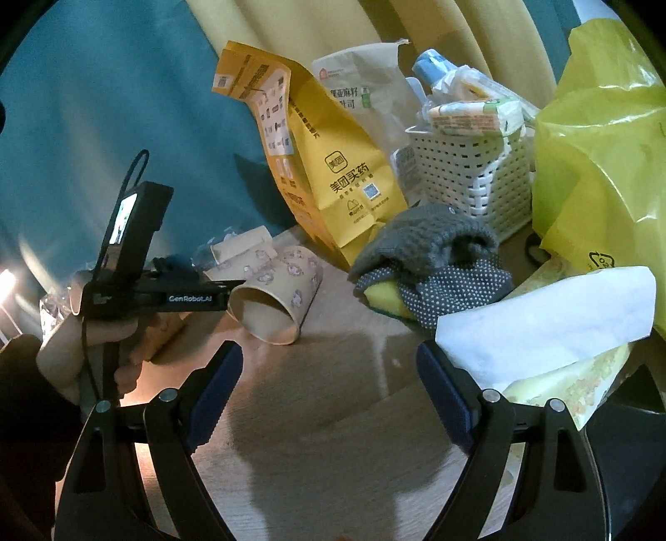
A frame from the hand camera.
Prompt: Camera-to-pixel (374, 164) range?
A. 230 millimetres
B. 114 millimetres
Response: A

Prompt: Pixel (138, 428) — depth?
A. 53 millimetres
B. 35 millimetres
Response: A

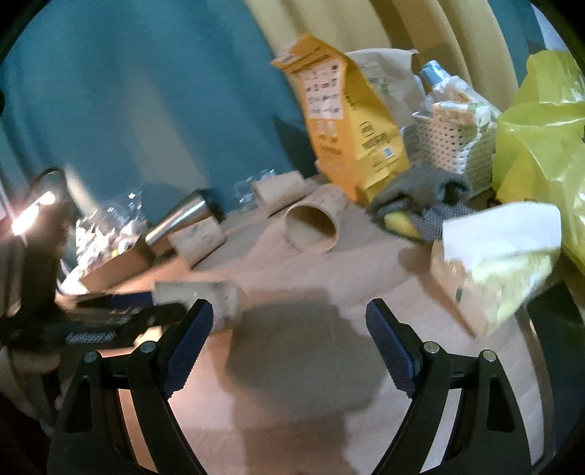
Prompt: Camera-to-pixel (350, 344) range?
A. 177 millimetres
B. 84 millimetres
Response: A

Prompt: Pixel (138, 143) — depth?
A. 217 millimetres
B. 382 millimetres
C. 123 millimetres
Response: B

